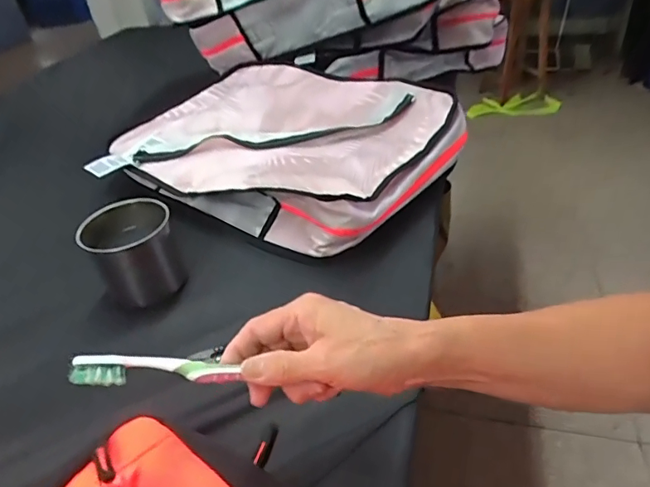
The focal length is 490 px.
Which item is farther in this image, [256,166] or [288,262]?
[256,166]

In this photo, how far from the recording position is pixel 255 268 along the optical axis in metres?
0.636

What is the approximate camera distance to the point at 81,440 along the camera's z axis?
441mm

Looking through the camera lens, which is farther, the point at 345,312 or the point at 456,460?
the point at 456,460

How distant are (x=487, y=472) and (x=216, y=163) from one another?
0.878 meters

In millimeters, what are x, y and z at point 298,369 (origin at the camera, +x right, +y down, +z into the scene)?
(-17, 83, 323)

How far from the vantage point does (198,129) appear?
815 millimetres

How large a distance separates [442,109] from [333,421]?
1.704 feet

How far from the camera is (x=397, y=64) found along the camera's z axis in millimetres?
1078

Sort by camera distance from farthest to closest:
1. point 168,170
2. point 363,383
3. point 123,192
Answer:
point 123,192, point 168,170, point 363,383

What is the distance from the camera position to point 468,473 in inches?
42.27

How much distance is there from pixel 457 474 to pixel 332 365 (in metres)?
0.917

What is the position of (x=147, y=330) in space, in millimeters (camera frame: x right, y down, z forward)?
(-209, 102, 576)

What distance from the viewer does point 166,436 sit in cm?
38.1

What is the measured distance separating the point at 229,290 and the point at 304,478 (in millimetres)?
278

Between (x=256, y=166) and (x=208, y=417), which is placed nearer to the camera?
(x=208, y=417)

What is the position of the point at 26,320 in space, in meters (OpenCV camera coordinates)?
(-0.369, 0.096, 0.606)

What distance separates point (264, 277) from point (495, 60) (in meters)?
0.958

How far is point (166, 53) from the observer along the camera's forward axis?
104.8 centimetres

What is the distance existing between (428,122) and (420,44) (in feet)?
1.198

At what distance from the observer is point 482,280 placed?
171.3 cm

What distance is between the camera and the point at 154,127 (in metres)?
0.826

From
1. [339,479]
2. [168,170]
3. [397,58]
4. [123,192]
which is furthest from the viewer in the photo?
[397,58]
